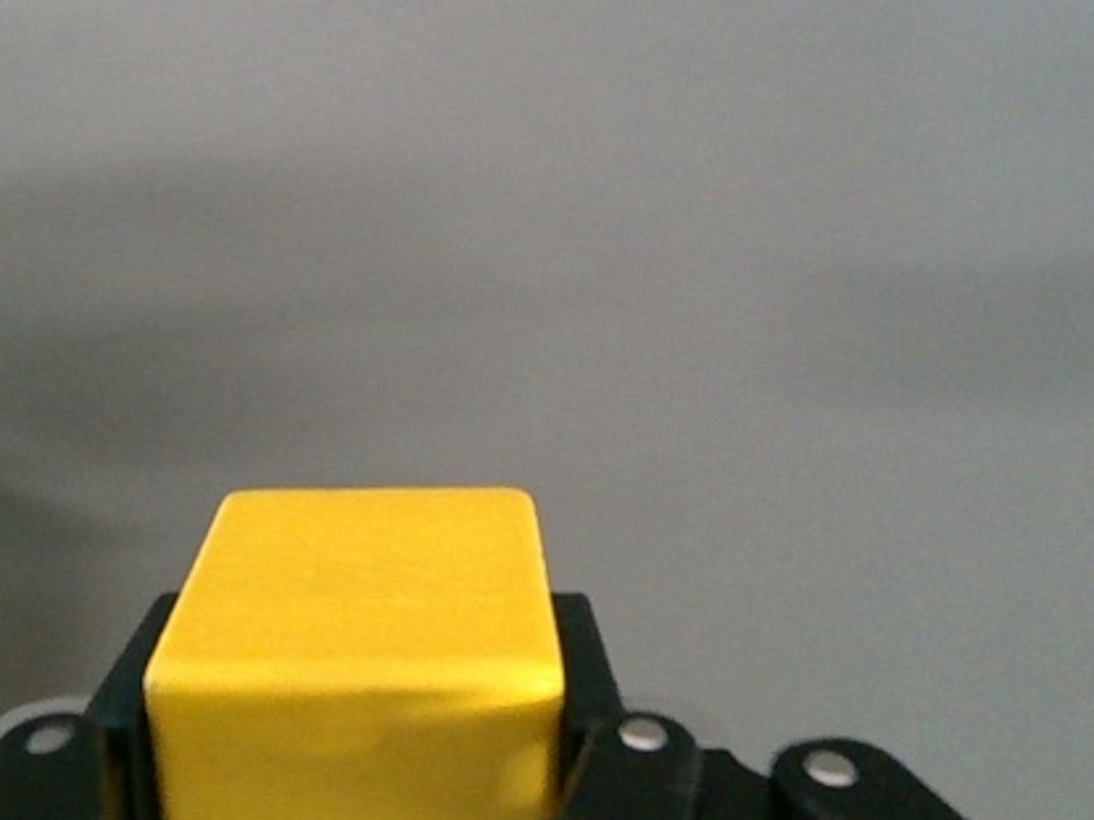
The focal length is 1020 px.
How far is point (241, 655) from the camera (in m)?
0.119
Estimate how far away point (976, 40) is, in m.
0.373
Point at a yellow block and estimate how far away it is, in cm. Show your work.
Location: (354, 684)
Opposite edges: (148, 707), (560, 707)
Size in the image = 560 - 148 = 412 px
Physical size ≈ 4.7 cm
Distance = focal length · physical size / size in the image = 1020 · 4.7 / 412 = 11.6 cm
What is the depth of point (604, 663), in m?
0.133
